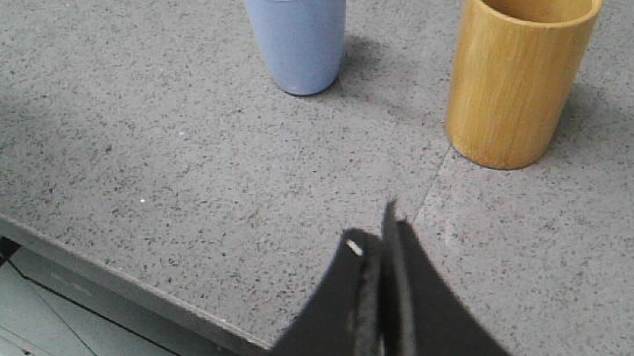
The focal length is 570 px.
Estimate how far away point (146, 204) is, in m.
0.40
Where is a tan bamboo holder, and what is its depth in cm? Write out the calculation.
Pixel: (530, 7)
Opposite edges: (459, 41), (573, 79)
Span in pixels = √((573 - 459)² + (79 - 41)²) = 120 px
Real span ≈ 7.6 cm
Distance from the camera = focal length × real span / span in pixels = 570 × 7.6 / 120 = 36.1 cm
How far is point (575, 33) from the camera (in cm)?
33.1
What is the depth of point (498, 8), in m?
0.40
